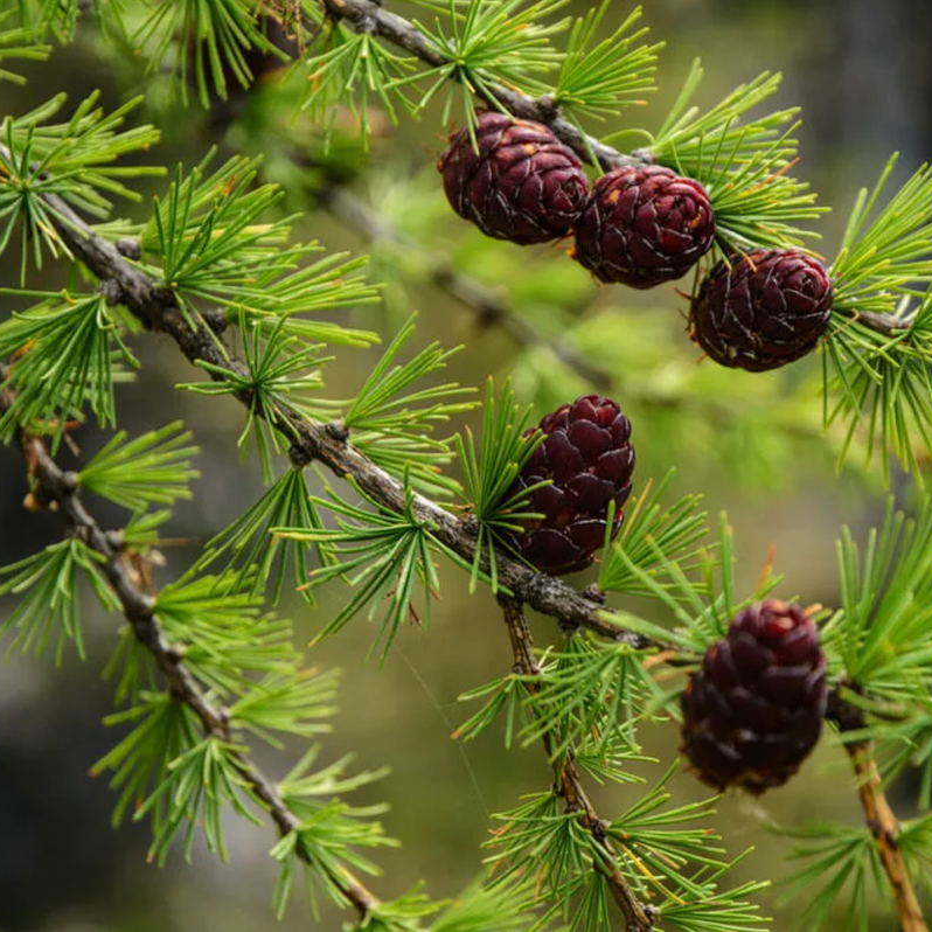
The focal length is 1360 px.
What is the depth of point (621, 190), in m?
0.23
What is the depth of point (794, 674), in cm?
18.5
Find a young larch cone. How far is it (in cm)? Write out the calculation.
Location: (756, 700)
Endpoints: (723, 787), (792, 604)
Apparent size = sqrt((792 - 723)^2 + (787 - 604)^2) = 196 px
Actual size ≈ 2.7 cm
Depth = focal length * actual size / apparent size = 1360 * 2.7 / 196 = 18.7 cm
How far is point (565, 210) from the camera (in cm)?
22.7
